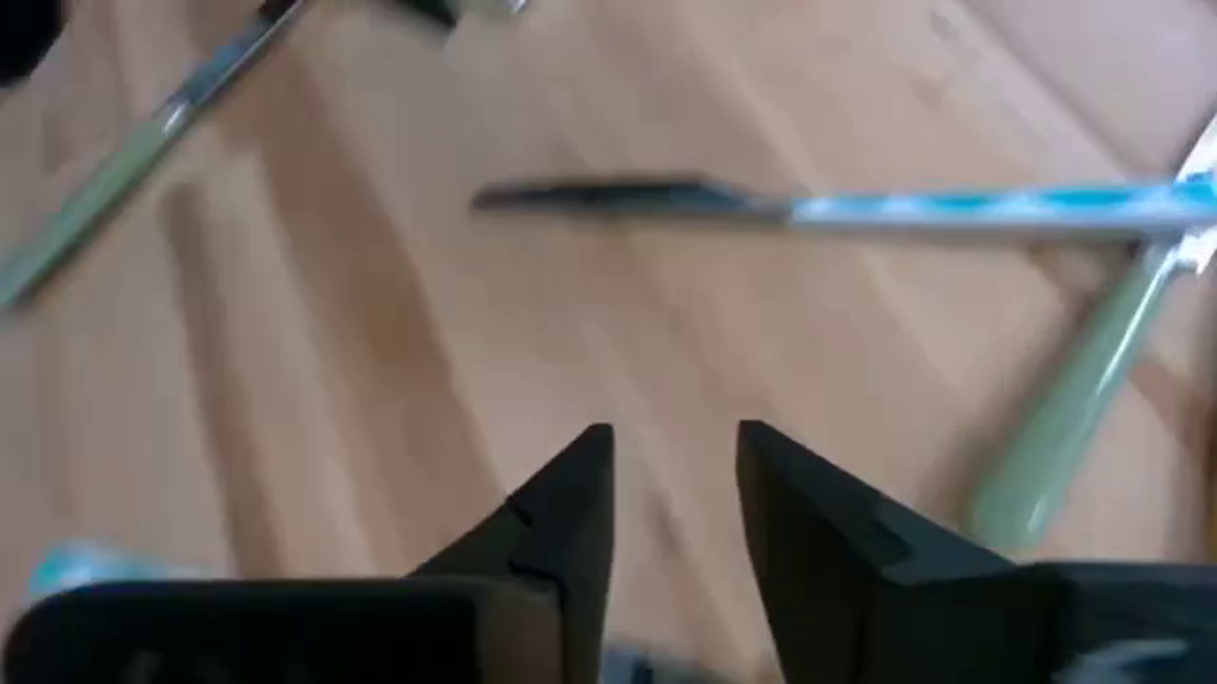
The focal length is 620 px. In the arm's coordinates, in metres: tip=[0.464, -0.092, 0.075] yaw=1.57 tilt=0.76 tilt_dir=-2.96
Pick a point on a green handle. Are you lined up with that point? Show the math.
Green handle: at (1020, 494)
Spot straight below the gripper: (700, 507)
Offset right in the image ≈ 0.088 m
Offset up in the image ≈ 0.002 m
Image right, in the arm's axes = (cos(yaw), sin(yaw)) = (cos(1.57), sin(1.57)) = (0.001, 1.000)
Image up, in the arm's axes = (-sin(yaw), cos(yaw)) = (-1.000, 0.001)
Move = offset right * image right + offset up * image up = 0.088 * (0.001, 1.000) + 0.002 * (-1.000, 0.001) = (-0.002, 0.088) m
New position = tip + move = (0.464, -0.092) + (-0.002, 0.088) = (0.462, -0.004) m
Length of the move = sqrt((-0.002)^2 + 0.088^2) = 0.088 m
Lined up (within 0.02 m)? 0.088 >= 0.02, so no
